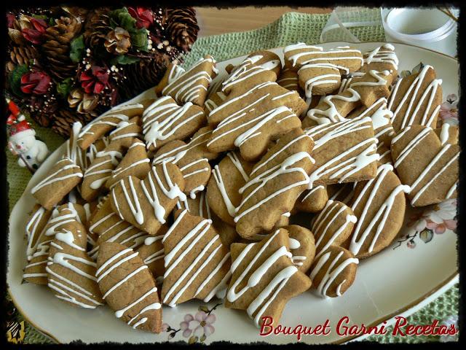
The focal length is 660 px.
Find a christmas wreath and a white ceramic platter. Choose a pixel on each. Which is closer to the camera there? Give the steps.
Christmas wreath: at (89, 57), depth ≈ 60.1 cm
White ceramic platter: at (360, 302), depth ≈ 45.2 cm
Depths: 45.2 < 60.1
Answer: white ceramic platter
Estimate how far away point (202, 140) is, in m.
0.538
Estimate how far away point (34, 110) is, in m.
0.626
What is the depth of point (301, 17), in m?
0.688
